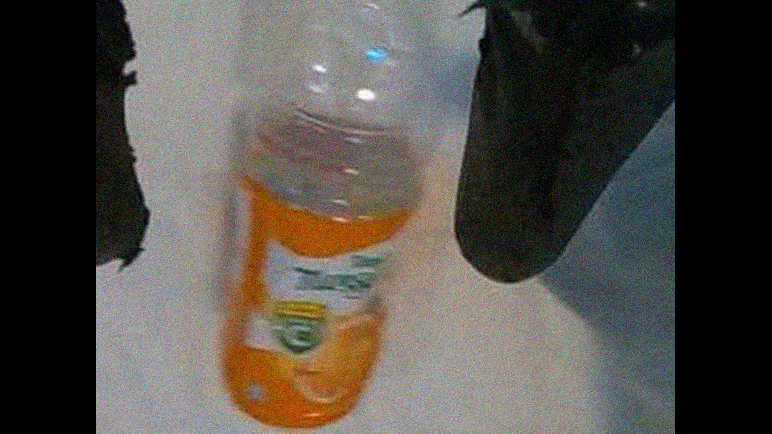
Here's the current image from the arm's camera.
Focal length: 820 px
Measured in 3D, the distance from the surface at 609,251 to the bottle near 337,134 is 89 millimetres.
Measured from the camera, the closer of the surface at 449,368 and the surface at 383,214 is the surface at 383,214.
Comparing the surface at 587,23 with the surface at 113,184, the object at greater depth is the surface at 113,184.
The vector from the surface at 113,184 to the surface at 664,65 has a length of 58 millimetres.
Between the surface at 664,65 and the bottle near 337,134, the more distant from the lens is the bottle near 337,134.
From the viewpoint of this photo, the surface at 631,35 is 65 millimetres away.
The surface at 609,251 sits 198 millimetres from the camera.
